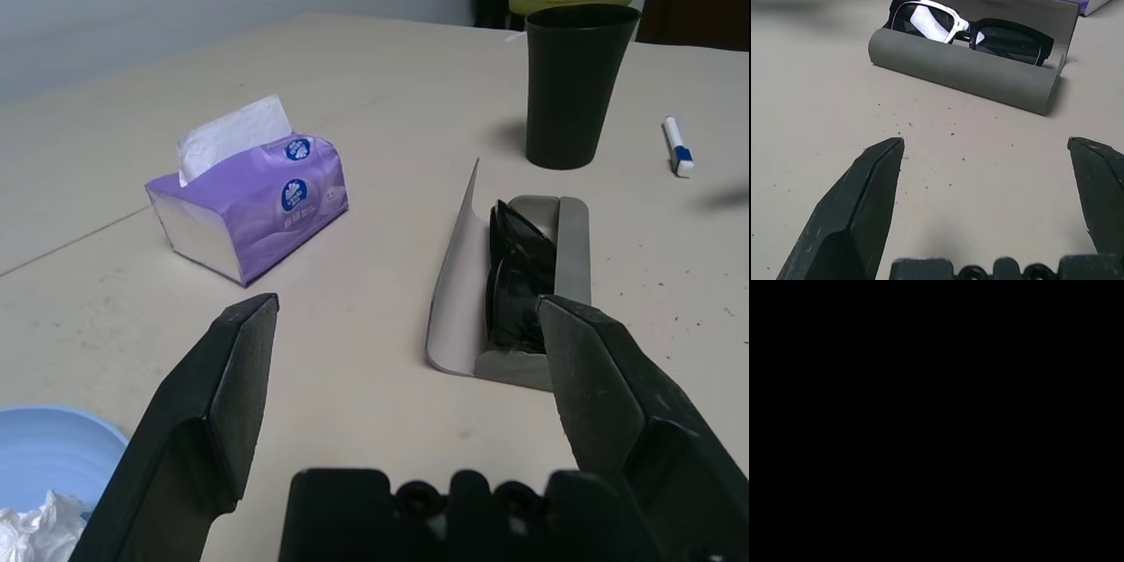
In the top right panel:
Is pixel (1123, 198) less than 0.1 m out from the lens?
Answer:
Yes.
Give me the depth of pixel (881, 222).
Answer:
About 0.101 m.
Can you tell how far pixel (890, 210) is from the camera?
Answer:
About 0.110 m.
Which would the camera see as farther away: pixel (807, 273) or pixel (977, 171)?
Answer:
Pixel (977, 171).
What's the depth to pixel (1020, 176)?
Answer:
About 0.185 m.
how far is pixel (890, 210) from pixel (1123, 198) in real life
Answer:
About 0.071 m.
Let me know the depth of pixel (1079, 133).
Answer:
About 0.210 m.
